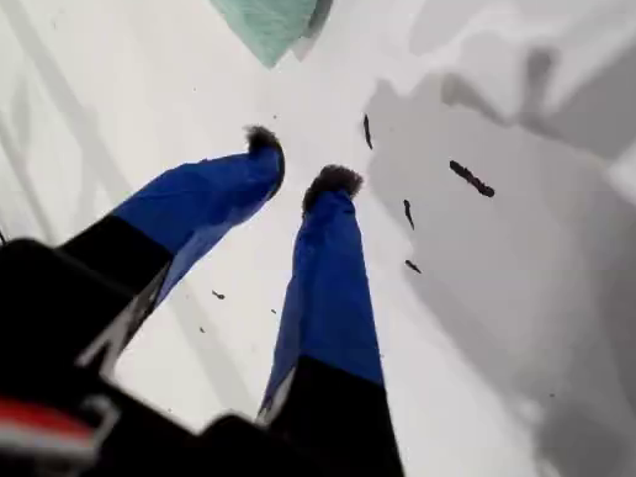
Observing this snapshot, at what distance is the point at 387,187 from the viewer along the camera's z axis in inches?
7.11

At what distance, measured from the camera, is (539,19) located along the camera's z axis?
13.5cm

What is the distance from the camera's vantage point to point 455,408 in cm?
18.2

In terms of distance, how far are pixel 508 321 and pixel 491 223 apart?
0.086 ft

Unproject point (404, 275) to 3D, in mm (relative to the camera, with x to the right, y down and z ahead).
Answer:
(27, 11, 185)

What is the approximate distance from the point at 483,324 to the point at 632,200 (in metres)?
0.052

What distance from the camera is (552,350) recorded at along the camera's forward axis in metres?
0.153

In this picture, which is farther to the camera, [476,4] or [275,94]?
[275,94]

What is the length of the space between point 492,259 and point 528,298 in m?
0.013

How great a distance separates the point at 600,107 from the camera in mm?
130

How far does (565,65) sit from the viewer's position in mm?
134

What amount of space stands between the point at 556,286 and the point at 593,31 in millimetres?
58

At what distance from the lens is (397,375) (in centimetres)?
19.7

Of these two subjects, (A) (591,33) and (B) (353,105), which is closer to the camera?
(A) (591,33)

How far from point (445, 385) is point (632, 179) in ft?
0.272

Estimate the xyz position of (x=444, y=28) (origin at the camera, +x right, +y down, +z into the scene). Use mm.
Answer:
(32, -53, 153)

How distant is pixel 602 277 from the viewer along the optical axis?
139 millimetres

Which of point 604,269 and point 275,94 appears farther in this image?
point 275,94

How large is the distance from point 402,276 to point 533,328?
0.043 metres

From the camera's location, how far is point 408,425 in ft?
0.653

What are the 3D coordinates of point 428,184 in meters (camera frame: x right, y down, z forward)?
(0.031, -0.015, 0.169)
